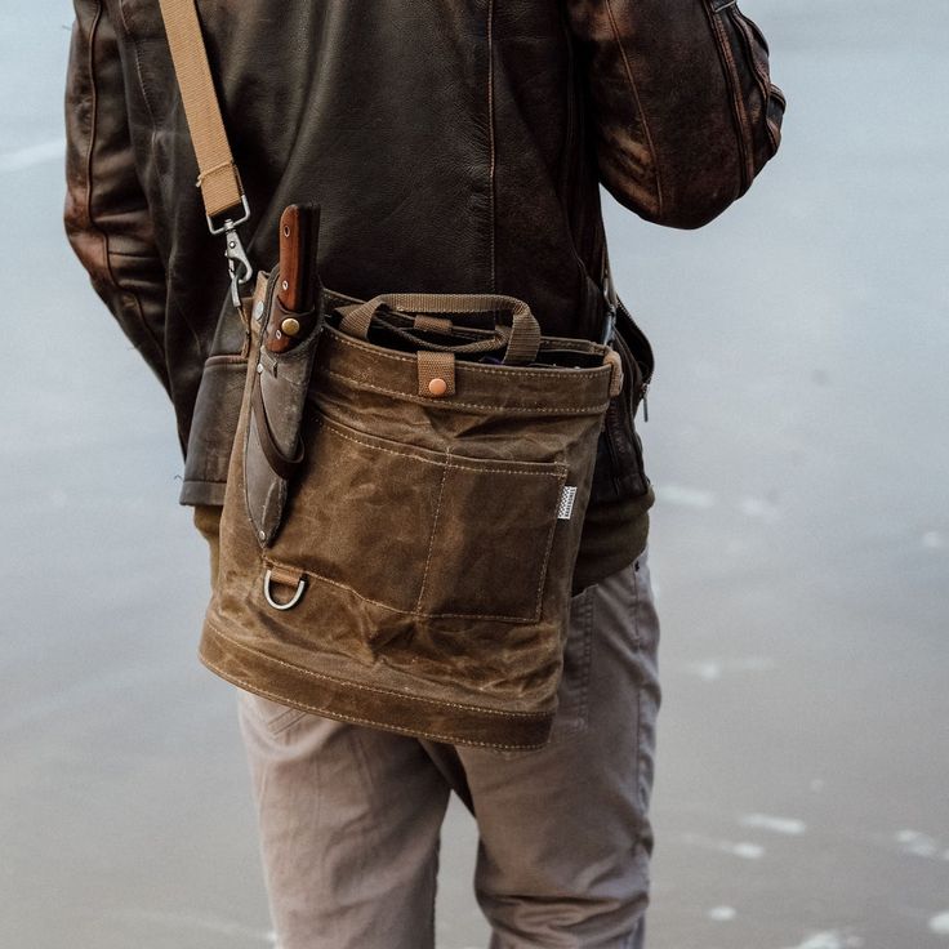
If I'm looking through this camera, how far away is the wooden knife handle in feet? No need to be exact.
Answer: around 6 feet
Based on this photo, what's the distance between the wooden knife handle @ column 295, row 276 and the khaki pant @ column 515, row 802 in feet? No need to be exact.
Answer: around 2 feet
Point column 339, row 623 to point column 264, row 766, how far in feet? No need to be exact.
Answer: around 1 foot
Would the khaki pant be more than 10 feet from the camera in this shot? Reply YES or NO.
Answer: NO
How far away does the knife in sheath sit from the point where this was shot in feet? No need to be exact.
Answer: around 6 feet
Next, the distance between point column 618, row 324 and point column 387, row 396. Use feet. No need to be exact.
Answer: around 1 foot
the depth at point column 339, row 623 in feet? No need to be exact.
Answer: around 6 feet
